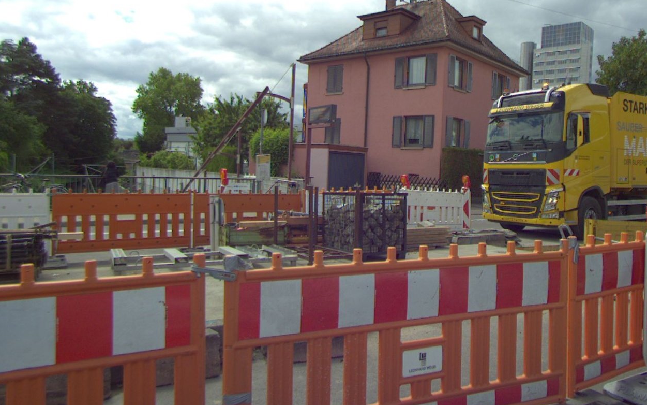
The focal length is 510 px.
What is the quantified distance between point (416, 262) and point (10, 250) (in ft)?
16.1

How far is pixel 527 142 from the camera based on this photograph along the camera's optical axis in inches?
471

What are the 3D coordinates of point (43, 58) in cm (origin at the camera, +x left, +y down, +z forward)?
(4161, -2062, 7660)

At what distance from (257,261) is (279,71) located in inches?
520

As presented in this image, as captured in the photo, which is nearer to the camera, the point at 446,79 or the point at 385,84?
the point at 446,79

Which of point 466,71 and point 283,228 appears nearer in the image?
point 283,228

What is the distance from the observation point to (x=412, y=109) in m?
24.8

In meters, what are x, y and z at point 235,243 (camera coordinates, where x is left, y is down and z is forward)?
(1.27, 0.56, 7.48)

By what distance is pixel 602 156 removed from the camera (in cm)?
1257

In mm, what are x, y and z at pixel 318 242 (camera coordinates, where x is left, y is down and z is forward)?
(71, 597, 8063)

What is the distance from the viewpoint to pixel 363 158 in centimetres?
2544

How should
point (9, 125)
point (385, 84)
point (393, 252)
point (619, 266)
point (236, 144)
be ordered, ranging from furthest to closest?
point (9, 125) → point (236, 144) → point (385, 84) → point (393, 252) → point (619, 266)

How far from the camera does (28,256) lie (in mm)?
5835

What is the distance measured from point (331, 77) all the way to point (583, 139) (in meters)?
18.0

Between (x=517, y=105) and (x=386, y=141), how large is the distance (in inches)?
548

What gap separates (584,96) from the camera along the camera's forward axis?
12128mm

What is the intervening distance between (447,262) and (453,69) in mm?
20097

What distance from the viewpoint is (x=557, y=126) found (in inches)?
456

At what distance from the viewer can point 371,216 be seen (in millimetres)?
7451

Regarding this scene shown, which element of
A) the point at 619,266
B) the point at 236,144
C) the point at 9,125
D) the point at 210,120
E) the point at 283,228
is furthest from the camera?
the point at 9,125

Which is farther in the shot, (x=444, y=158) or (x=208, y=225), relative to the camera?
(x=444, y=158)

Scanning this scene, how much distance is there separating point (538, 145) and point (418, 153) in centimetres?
1280

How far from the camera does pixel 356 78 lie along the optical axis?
27057mm
